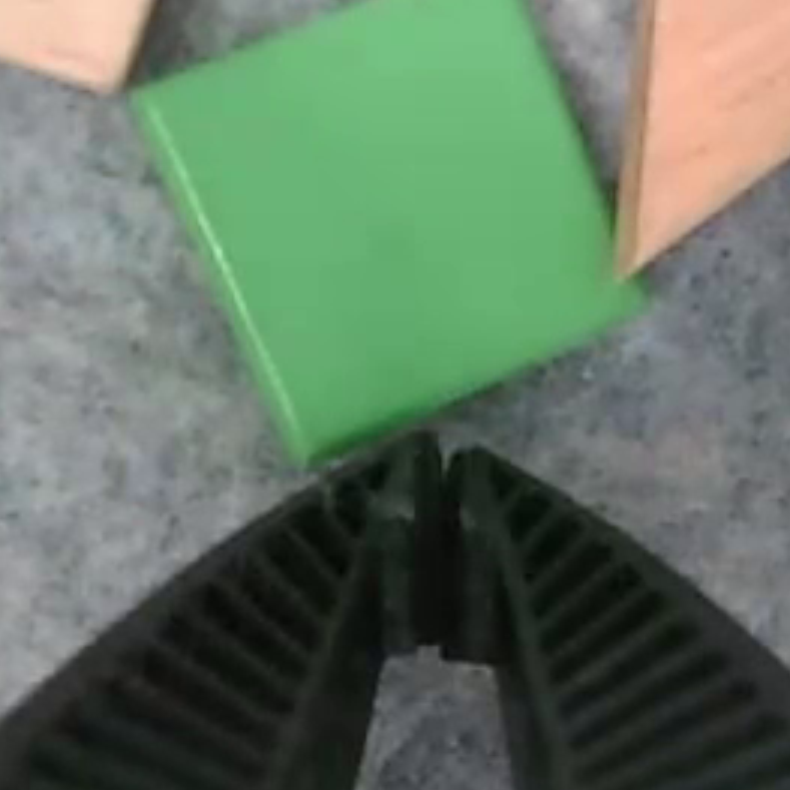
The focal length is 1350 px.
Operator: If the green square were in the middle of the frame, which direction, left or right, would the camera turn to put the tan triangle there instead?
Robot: Right
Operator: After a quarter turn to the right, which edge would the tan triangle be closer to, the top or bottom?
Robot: Bottom
